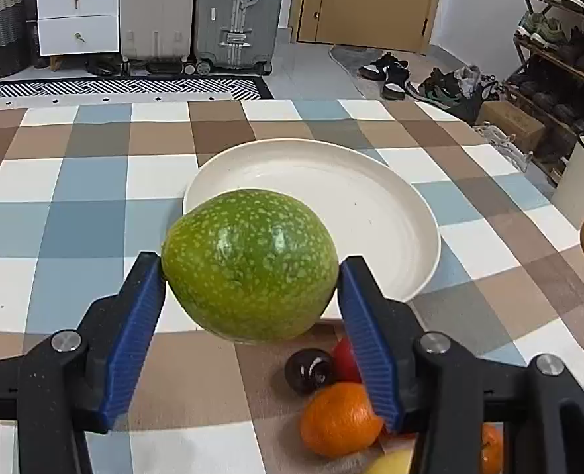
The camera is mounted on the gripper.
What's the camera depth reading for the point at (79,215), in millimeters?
290mm
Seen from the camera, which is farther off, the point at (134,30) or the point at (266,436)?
The point at (134,30)
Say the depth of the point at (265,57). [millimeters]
1547mm
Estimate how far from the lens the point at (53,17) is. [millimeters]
1190mm
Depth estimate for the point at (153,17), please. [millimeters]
1320mm
